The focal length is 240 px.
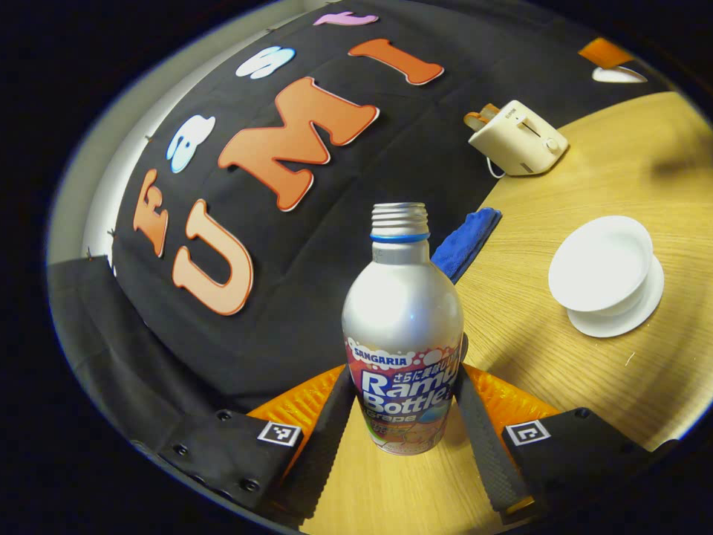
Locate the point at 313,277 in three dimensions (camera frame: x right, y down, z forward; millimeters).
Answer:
(-105, 27, 571)

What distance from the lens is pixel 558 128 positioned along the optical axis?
333 mm

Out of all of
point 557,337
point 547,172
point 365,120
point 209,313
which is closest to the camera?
point 557,337

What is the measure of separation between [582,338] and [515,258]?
0.190 metres

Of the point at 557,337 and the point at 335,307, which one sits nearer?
the point at 557,337

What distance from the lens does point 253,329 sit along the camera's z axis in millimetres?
609

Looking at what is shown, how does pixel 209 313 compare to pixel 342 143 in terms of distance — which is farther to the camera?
pixel 209 313

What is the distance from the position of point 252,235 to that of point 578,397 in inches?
25.67

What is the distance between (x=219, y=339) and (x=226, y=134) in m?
0.688

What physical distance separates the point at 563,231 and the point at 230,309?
0.754 meters

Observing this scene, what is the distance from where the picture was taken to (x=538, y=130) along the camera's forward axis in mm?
272

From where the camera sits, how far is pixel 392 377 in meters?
0.091

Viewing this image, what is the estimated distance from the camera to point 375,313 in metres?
0.091

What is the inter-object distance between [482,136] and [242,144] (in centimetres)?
58.6

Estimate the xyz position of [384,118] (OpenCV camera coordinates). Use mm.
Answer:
(50, -426, 486)

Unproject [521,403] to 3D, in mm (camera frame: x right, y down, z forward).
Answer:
(69, 70, 70)

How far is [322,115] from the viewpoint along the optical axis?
0.472m

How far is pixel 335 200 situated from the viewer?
1.726 feet

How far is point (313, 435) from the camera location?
0.222 ft

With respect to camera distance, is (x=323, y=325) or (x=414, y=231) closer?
(x=414, y=231)

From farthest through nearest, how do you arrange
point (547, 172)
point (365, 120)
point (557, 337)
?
point (365, 120) > point (547, 172) > point (557, 337)

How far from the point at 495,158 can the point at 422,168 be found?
183mm

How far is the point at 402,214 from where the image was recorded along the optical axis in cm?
9.1
